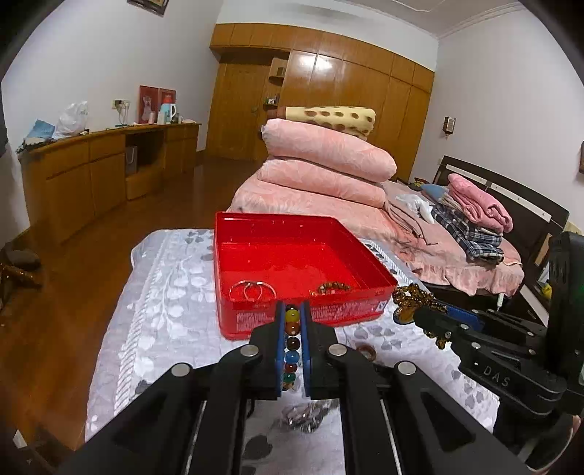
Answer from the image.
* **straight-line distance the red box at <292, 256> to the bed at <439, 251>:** 82.5 cm.
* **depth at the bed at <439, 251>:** 88.8 cm.
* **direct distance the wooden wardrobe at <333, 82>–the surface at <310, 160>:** 262.2 cm.
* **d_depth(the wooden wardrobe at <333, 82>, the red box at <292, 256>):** 212.7 cm.
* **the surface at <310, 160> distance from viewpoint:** 96.8 cm.
